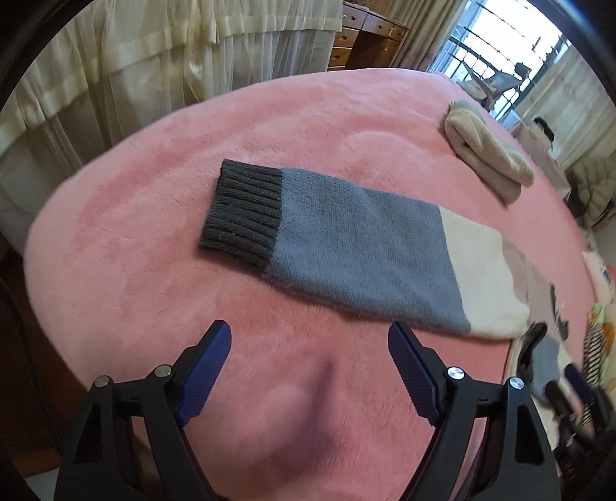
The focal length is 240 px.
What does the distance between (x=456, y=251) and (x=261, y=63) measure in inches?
34.83

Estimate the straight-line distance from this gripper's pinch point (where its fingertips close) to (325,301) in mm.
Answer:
29

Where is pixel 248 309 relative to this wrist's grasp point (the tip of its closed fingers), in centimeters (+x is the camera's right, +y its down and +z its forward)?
(-3.6, -0.5, 1.2)

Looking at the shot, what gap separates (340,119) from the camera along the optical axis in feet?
0.820

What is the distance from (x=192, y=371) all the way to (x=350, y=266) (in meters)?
0.122

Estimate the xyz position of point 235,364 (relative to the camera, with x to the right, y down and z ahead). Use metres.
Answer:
(-0.042, 0.061, 0.127)

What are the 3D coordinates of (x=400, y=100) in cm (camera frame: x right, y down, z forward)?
(17.9, -30.8, 35.1)

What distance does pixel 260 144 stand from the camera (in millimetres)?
194

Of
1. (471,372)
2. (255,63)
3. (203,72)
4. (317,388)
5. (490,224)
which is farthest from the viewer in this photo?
(255,63)

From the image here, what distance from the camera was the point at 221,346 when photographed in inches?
4.01

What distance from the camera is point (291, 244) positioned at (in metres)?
0.152

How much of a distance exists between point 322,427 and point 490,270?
24.7 centimetres

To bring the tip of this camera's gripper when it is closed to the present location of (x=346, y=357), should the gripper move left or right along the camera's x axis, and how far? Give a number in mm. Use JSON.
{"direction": "right", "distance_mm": 27}

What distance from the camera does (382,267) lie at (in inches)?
6.80

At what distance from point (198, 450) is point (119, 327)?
90mm

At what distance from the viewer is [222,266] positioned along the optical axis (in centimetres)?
14.7

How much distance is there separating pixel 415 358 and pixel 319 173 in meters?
0.160

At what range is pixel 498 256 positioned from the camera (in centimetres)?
23.9

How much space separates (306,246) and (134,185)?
0.482 feet

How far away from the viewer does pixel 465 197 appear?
0.287 meters

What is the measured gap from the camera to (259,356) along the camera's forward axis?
0.134 metres

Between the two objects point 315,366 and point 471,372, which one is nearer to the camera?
point 315,366

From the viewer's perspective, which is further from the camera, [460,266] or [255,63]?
[255,63]

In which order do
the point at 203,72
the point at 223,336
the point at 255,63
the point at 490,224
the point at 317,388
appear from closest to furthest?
the point at 223,336 → the point at 317,388 → the point at 490,224 → the point at 203,72 → the point at 255,63

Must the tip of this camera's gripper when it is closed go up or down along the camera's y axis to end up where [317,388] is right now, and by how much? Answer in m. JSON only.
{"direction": "down", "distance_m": 0.046}

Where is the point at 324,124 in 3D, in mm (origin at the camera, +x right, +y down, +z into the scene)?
(20, -155, 235)

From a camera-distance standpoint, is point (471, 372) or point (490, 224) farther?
point (490, 224)
